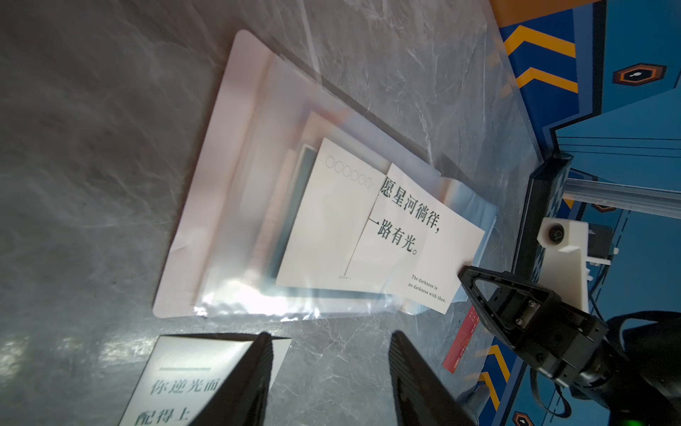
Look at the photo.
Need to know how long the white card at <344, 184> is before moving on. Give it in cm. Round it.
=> 9 cm
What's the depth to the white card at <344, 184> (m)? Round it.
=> 0.16 m
